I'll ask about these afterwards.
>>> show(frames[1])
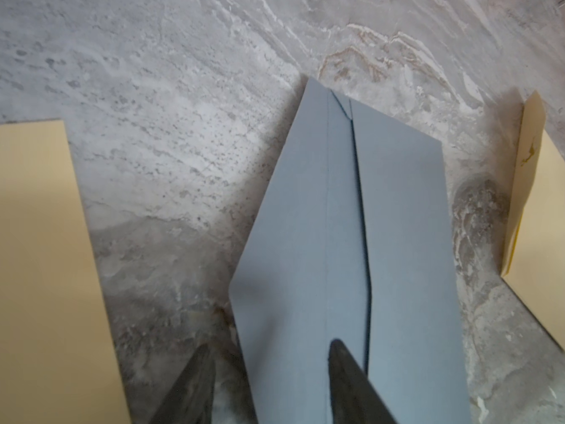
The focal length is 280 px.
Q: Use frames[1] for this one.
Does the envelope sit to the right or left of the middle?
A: right
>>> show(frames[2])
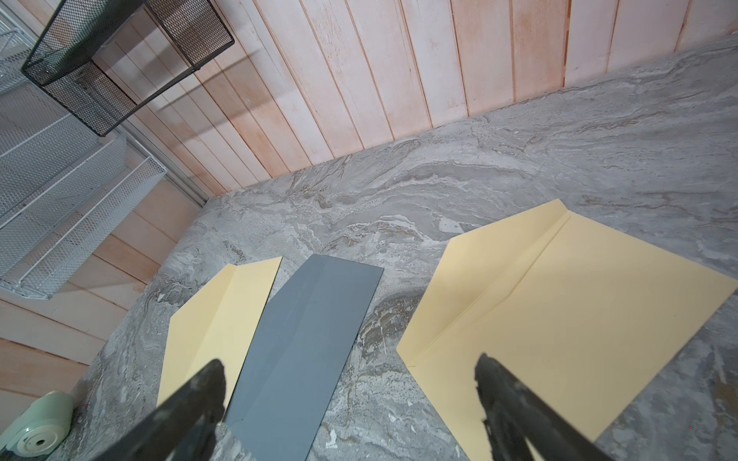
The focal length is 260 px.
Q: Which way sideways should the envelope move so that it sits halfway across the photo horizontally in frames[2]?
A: left
